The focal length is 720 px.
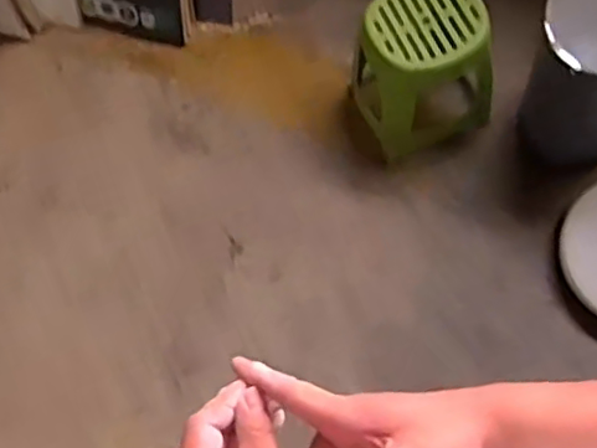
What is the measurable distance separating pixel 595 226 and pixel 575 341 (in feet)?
0.885

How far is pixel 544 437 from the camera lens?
0.452 m

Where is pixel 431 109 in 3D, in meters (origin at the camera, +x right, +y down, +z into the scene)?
(0.329, -0.279, 1.794)

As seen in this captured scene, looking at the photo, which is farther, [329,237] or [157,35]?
[157,35]

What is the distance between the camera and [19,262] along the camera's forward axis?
1747 millimetres

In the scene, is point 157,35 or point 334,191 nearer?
point 334,191

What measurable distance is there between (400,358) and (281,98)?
742 mm

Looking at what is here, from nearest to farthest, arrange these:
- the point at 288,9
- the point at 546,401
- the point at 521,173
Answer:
the point at 546,401
the point at 521,173
the point at 288,9

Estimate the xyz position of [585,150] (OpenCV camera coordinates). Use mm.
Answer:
(689, -174, 1726)

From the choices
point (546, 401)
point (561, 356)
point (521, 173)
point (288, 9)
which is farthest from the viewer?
point (288, 9)

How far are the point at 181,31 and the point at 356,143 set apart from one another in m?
0.590

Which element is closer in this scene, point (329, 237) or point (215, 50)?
point (329, 237)

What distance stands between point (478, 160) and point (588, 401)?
4.598 ft

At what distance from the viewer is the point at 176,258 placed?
5.688 feet

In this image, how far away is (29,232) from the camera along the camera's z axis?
1.759 metres

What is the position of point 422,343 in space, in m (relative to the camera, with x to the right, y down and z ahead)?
(0.289, 0.277, 1.646)

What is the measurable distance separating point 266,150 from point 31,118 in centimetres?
64.8

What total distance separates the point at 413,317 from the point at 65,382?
0.806 m

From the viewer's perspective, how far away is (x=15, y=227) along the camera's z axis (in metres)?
1.795

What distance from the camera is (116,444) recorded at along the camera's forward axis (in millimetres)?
1565

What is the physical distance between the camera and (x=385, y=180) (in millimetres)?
1789

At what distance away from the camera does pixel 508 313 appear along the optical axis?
1.627m

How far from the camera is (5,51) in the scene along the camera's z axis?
2053 mm
